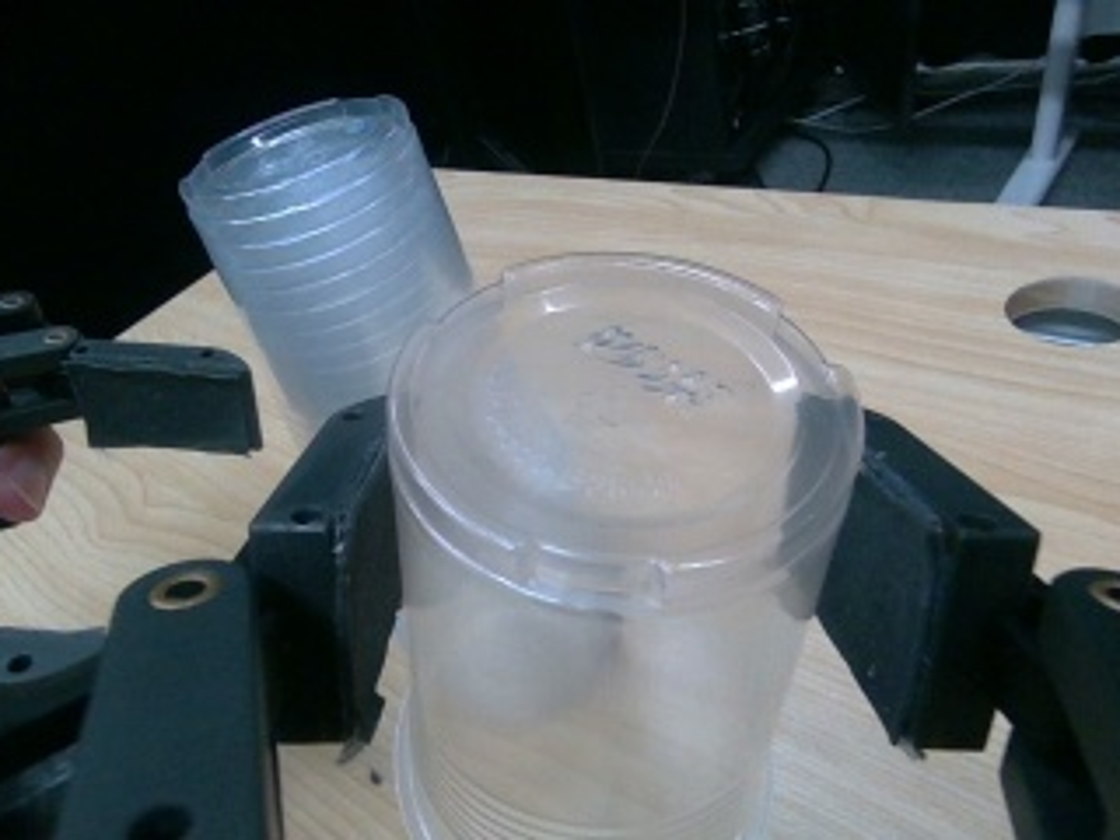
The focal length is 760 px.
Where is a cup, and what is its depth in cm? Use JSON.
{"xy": [628, 425], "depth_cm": 8.2}
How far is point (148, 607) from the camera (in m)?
0.063
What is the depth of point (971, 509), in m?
0.072
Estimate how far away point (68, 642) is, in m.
0.087
